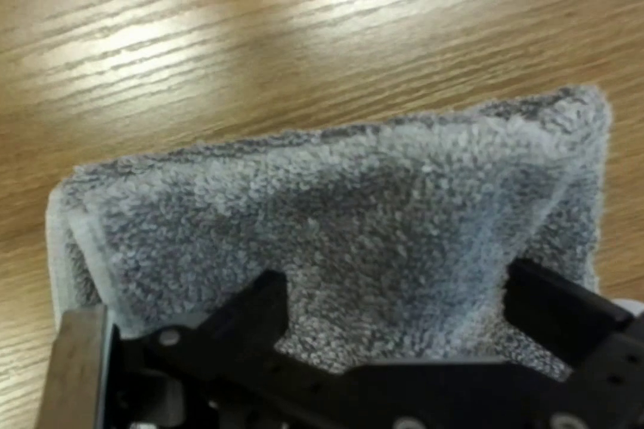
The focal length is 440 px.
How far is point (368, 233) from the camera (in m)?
0.159
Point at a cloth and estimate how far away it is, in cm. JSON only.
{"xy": [346, 208], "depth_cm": 15.6}
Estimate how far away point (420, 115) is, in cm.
15.9
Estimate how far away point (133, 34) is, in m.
0.152
